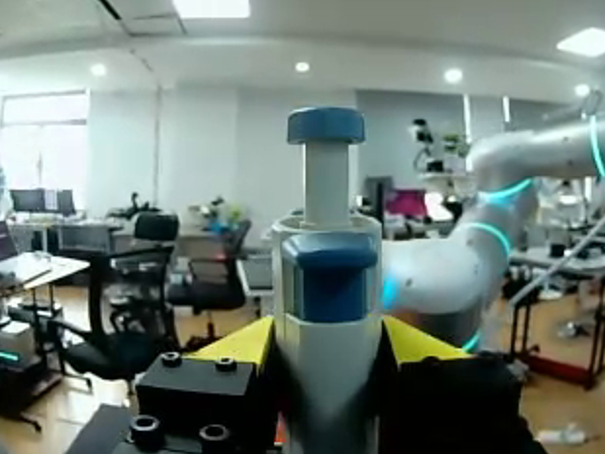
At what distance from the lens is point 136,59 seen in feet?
12.675

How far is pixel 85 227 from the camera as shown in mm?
4313

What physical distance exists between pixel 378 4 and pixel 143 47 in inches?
87.48

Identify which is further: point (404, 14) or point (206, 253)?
point (206, 253)

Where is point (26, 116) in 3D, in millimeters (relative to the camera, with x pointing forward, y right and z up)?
(4916, -4040, 1429)

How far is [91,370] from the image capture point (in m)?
1.456

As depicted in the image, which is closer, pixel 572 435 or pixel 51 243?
pixel 572 435

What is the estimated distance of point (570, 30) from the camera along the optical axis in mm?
3022

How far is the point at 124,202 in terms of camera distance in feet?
16.351

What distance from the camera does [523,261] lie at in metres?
2.330

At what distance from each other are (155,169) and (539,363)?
181.87 inches

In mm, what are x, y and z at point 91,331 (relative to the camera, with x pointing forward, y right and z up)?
(1450, -823, -434)

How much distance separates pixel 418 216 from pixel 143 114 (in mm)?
3861

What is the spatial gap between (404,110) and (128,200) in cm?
391.2

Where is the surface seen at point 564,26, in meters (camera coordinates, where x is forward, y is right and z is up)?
(2.964, 2.445, 1.787)

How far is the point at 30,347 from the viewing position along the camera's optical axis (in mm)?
2118

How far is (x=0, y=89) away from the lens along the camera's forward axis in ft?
14.182

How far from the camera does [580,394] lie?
6.028 feet

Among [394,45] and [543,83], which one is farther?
[543,83]

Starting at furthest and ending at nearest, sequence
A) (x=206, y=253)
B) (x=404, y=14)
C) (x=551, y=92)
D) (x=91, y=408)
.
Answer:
(x=551, y=92) > (x=206, y=253) > (x=404, y=14) > (x=91, y=408)

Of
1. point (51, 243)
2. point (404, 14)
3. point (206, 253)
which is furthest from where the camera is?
point (51, 243)

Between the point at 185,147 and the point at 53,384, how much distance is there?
3575 millimetres

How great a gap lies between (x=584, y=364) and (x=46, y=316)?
340.9 cm
